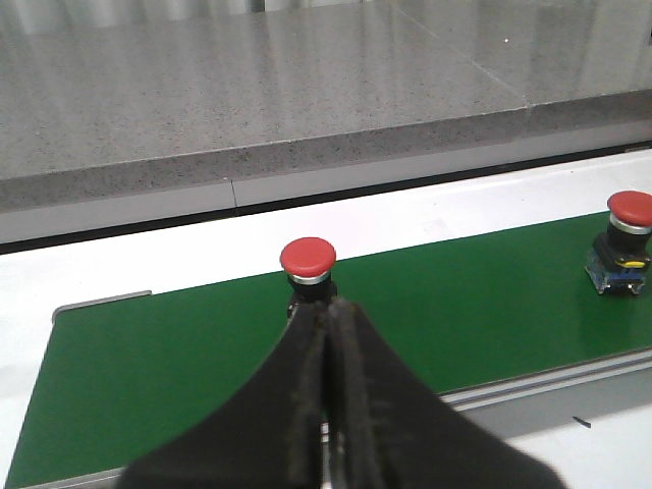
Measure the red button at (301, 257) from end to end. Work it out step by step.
Real span: about 3.6 cm
Opposite edges: (280, 257), (335, 257)
Span in the image = 335 - 280 = 55 px
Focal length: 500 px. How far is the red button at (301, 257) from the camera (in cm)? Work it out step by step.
Depth = focal length * real span / span in the image = 500 * 3.6 / 55 = 32.7 cm
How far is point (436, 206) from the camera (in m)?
0.628
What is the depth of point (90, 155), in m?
0.576
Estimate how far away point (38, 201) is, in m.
0.566
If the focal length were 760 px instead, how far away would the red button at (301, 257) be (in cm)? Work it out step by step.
Depth = focal length * real span / span in the image = 760 * 3.6 / 55 = 49.7 cm
